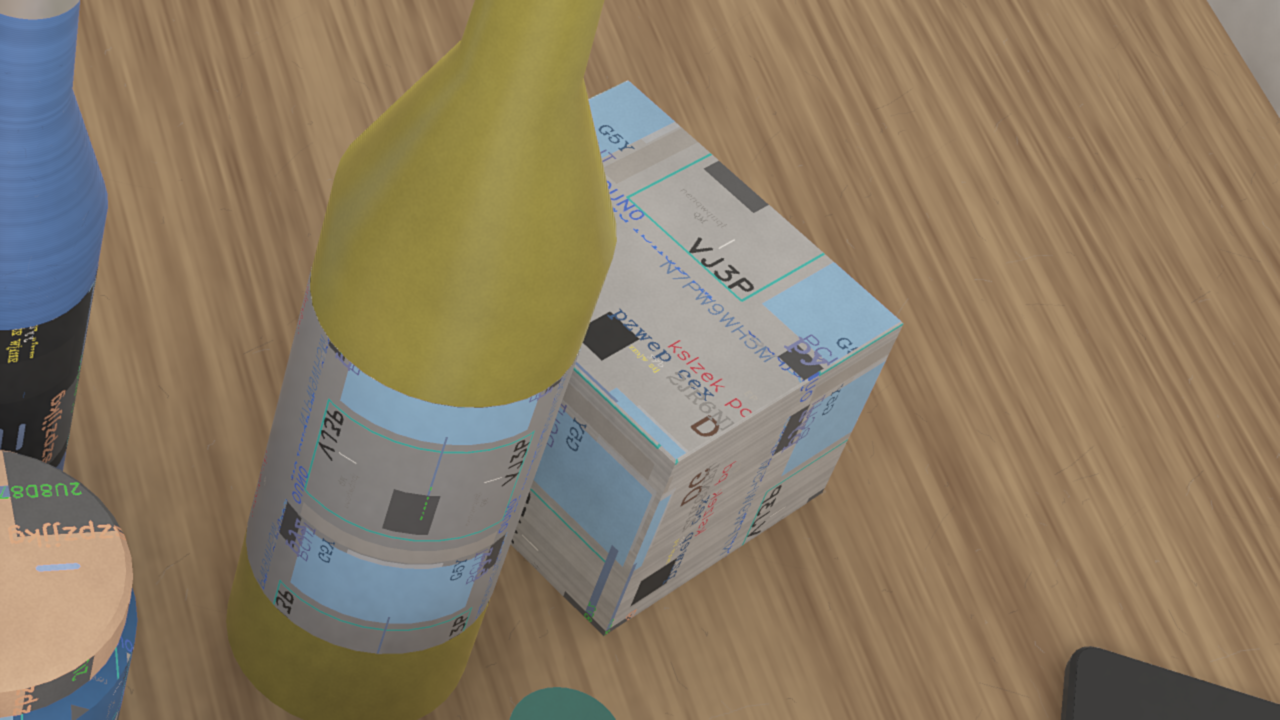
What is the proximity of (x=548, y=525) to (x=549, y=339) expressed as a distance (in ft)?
0.55

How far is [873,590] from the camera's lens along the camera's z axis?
92.4 cm

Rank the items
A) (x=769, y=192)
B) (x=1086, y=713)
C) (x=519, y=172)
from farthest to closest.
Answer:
(x=769, y=192)
(x=1086, y=713)
(x=519, y=172)

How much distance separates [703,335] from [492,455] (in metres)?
0.13

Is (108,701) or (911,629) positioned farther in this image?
(911,629)

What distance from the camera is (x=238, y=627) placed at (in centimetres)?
83.2

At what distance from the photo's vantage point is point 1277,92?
1.30m

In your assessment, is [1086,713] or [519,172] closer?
[519,172]

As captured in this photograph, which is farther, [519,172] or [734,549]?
[734,549]

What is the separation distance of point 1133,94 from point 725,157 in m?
0.20

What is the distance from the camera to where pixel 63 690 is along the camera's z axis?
686mm

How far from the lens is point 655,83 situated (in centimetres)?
107.2

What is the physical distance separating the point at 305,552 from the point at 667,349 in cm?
13.6

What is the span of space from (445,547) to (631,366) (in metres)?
0.10

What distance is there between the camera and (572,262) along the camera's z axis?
0.71 m

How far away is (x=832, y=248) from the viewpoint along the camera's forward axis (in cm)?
103.4

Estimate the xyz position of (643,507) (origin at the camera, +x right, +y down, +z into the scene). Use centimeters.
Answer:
(0.1, 4.5, 83.9)

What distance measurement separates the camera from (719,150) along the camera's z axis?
1.05m

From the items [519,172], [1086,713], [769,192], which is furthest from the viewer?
[769,192]

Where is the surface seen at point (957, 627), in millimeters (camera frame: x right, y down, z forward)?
(106, 89, 923)

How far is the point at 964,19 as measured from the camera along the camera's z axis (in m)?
1.15

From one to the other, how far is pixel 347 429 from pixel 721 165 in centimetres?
21.8

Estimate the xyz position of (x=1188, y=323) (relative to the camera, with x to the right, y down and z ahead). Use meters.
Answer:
(0.210, -0.014, 1.058)
